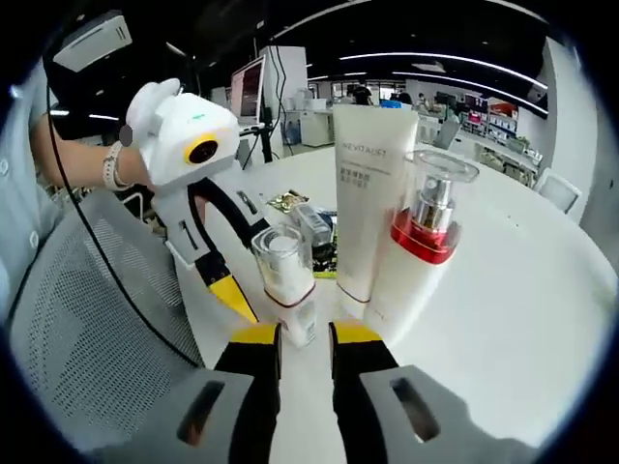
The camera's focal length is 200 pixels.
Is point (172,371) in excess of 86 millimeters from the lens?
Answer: Yep.
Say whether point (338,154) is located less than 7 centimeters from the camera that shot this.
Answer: Nope.
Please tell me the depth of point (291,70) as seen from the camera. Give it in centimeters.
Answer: 335.4 centimeters.
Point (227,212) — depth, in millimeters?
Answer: 174 millimeters.
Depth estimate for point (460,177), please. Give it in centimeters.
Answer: 7.0 centimeters.
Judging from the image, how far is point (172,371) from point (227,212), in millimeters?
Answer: 183 millimeters.
